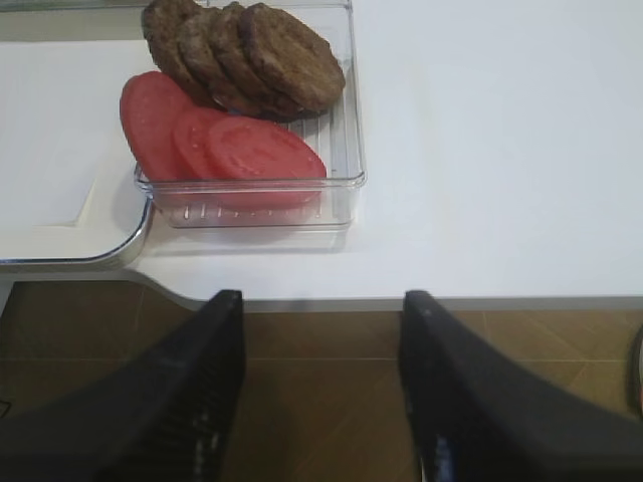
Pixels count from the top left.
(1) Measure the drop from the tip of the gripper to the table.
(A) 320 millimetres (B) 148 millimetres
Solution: (B)
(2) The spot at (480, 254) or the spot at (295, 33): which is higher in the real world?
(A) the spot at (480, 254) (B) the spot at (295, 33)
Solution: (B)
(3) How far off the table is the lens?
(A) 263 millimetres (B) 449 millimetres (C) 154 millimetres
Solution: (A)
